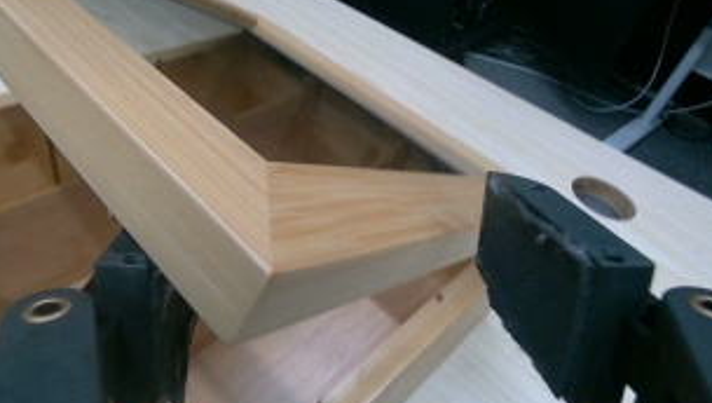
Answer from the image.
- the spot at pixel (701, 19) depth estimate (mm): 1835
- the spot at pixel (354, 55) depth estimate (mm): 514
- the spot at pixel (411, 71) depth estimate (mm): 514
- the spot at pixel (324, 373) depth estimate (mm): 254
